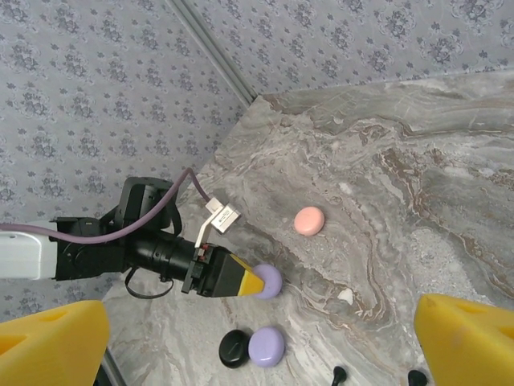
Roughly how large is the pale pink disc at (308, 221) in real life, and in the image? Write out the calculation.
Physical span ≈ 4.6 cm
Edge pixels: (295, 221), (324, 221)
Span in the image = 324 - 295 = 29 px
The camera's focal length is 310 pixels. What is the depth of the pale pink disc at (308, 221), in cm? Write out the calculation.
Distance = focal length × physical span / span in the image = 310 × 4.6 / 29 = 49.2 cm
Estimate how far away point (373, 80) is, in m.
0.66
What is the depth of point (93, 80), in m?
0.70
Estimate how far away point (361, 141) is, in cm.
55.5
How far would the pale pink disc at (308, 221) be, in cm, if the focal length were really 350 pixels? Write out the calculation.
Distance = focal length × physical span / span in the image = 350 × 4.6 / 29 = 55.5 cm
